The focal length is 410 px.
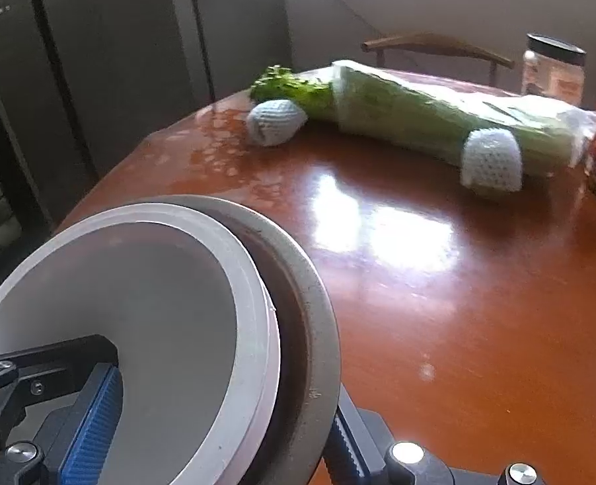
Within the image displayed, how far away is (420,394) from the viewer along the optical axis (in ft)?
0.74

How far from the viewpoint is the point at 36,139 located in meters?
1.24

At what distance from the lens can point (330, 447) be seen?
0.09 metres

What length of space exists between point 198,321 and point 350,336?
152 millimetres

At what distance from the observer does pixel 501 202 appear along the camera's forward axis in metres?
0.38

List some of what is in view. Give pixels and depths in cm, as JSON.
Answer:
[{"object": "glossy reddish-brown round wooden table", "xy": [455, 343], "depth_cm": 25.3}, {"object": "dark tall refrigerator", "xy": [92, 11], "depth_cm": 83.2}]

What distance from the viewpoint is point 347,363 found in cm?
24.4

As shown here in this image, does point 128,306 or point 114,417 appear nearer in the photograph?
point 114,417

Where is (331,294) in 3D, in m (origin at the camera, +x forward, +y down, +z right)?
(0.290, 0.036, 0.024)

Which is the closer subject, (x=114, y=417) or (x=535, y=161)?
(x=114, y=417)

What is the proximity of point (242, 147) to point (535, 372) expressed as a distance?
0.39 meters

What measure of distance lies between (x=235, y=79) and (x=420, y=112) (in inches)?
31.83

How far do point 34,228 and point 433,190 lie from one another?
175.8cm

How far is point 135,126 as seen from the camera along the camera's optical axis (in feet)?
3.40

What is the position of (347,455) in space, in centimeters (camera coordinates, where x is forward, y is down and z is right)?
(8.1, 4.6, 1.3)

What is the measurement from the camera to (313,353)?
0.317ft

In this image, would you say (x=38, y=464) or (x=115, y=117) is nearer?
(x=38, y=464)

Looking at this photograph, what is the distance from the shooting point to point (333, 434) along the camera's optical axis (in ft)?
0.30
